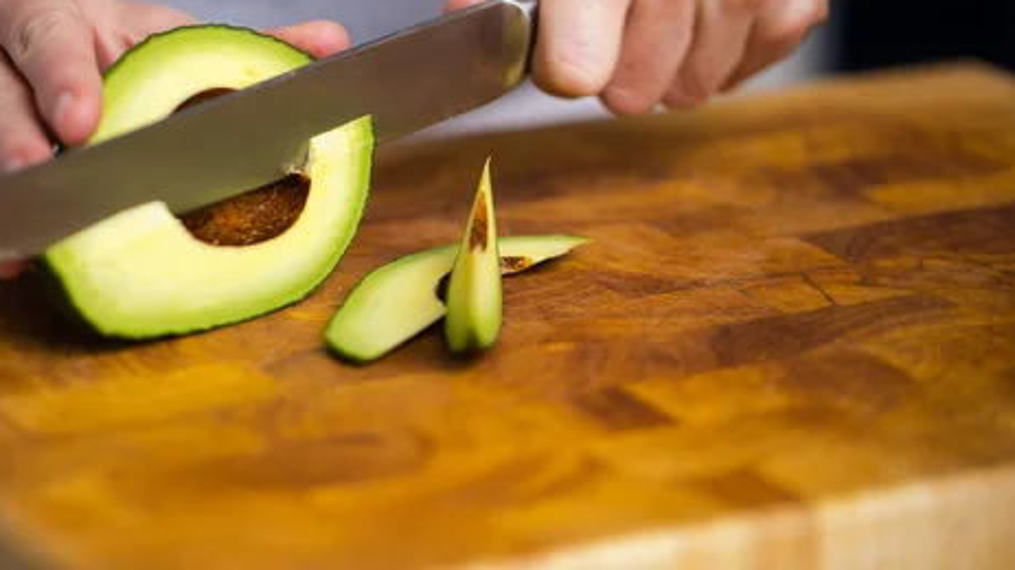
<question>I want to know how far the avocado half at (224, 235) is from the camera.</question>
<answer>About 74.1 cm</answer>
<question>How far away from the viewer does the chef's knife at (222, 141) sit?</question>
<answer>About 72.5 cm</answer>
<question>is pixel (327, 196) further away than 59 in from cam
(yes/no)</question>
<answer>No</answer>
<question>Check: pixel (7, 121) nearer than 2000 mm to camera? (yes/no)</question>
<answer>Yes</answer>
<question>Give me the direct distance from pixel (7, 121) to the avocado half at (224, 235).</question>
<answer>About 7.4 cm</answer>
